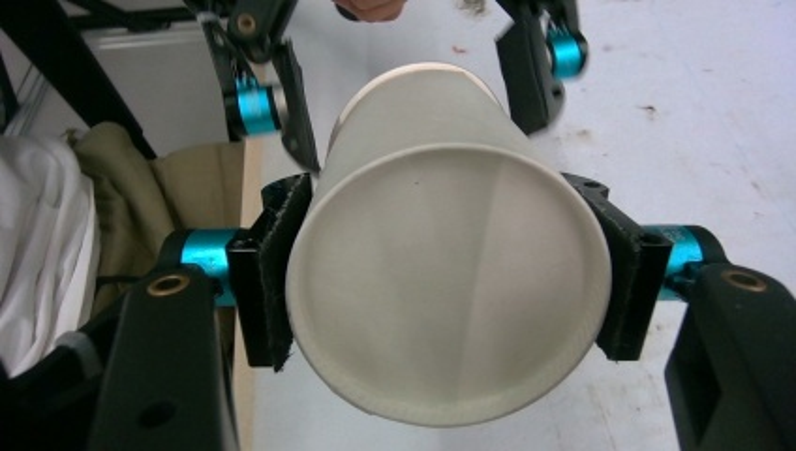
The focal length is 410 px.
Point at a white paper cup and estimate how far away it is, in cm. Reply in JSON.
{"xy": [451, 282], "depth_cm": 7.8}
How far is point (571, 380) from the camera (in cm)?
19.4
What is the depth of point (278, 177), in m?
0.261
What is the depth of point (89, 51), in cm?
40.6
